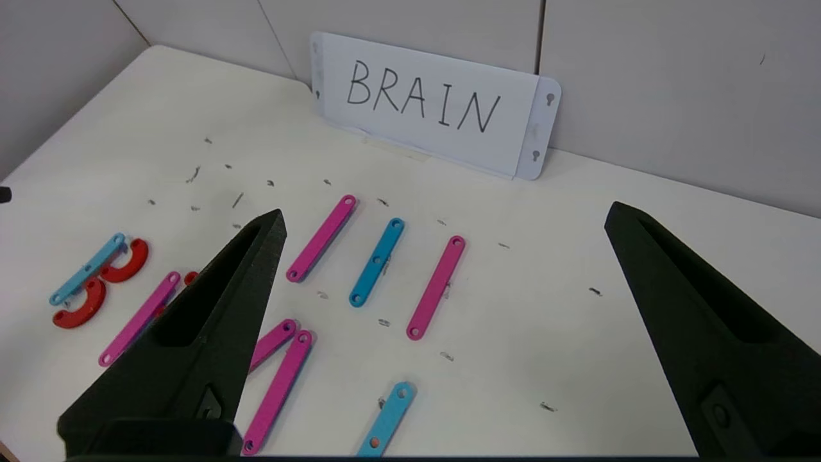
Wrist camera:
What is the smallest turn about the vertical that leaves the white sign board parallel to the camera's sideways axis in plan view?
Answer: 29°
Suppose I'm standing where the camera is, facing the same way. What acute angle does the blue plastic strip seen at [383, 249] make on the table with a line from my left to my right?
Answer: 65°
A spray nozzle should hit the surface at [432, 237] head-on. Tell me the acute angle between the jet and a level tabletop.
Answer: 90°
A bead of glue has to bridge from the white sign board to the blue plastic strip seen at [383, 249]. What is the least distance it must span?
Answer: 10 cm
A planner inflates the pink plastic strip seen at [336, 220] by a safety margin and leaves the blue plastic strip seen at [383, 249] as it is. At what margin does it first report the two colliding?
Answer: 5 cm
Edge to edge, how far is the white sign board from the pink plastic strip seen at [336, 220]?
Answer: 10 cm
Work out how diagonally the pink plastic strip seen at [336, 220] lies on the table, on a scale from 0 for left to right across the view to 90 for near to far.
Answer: 59°
